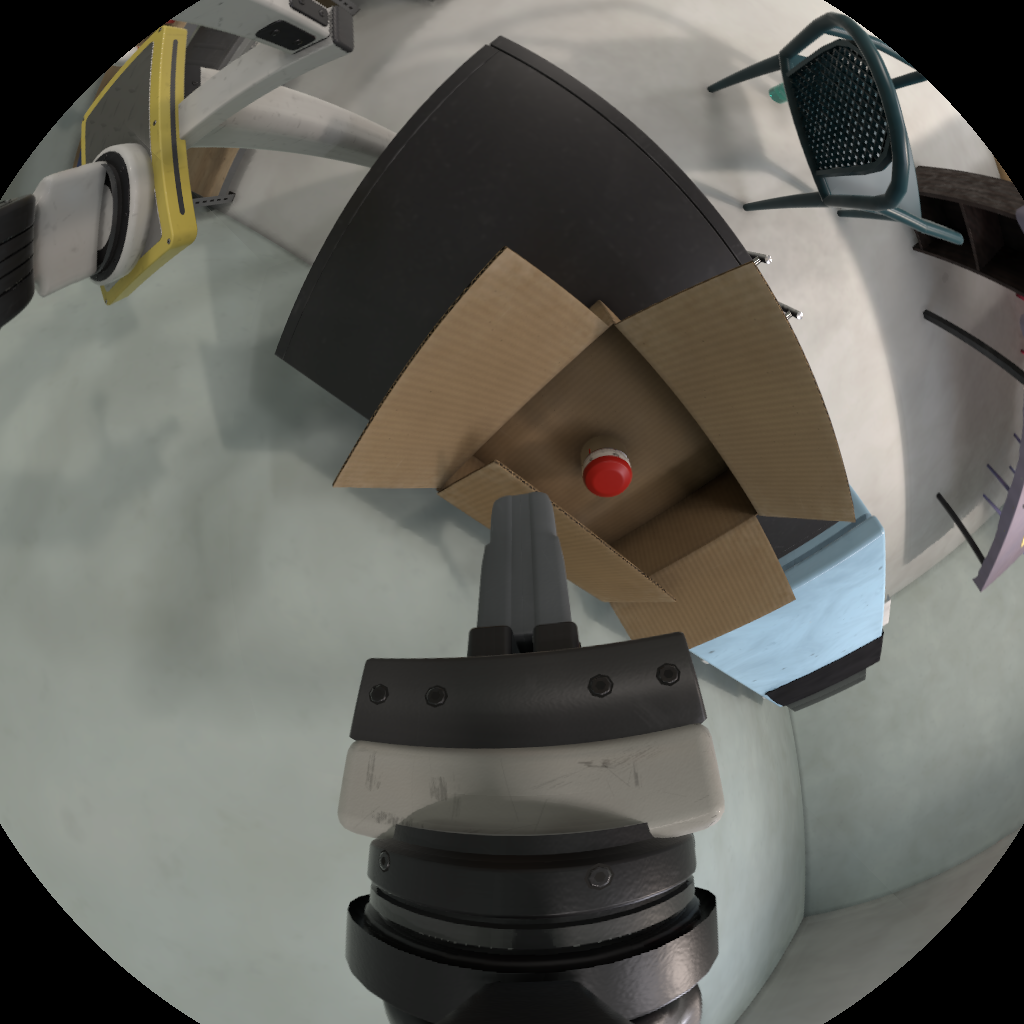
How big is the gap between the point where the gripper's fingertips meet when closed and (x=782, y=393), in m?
0.240

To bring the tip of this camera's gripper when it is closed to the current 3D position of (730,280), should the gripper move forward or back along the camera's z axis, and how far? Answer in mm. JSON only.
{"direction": "forward", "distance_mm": 35}

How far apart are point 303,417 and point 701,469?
75.8cm

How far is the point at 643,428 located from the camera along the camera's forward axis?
0.437 m

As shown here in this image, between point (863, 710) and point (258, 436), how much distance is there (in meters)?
4.139

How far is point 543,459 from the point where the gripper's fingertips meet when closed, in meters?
0.367

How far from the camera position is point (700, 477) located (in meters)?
0.477

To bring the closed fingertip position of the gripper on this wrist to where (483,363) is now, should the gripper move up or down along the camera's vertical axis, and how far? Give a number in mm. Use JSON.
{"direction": "up", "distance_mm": 110}

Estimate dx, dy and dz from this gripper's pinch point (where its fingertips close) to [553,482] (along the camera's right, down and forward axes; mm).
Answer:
(55, -42, 384)

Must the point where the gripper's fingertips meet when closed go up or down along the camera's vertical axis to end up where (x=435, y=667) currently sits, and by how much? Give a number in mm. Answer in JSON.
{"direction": "down", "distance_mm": 32}

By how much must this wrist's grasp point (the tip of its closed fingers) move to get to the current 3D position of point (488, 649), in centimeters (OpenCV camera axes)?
(-1.0, 3.1, -5.2)

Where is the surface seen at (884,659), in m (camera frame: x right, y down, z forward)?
(3.288, 1.302, 1.762)

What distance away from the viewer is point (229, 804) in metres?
0.249

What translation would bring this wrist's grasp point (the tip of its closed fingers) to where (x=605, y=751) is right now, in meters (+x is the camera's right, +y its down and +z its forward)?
(0.011, 0.040, -0.081)

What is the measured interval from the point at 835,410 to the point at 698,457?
1369 millimetres

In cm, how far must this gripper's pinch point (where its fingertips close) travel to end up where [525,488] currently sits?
19.4

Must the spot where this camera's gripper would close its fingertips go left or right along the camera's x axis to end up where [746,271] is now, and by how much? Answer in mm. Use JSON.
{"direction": "right", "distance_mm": 138}

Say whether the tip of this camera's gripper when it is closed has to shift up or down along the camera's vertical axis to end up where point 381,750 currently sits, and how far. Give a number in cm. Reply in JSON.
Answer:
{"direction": "down", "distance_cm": 4.5}

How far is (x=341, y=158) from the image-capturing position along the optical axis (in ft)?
1.272

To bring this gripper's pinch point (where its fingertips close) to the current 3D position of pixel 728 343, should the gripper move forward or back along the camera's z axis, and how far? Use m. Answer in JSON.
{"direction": "forward", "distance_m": 0.081}
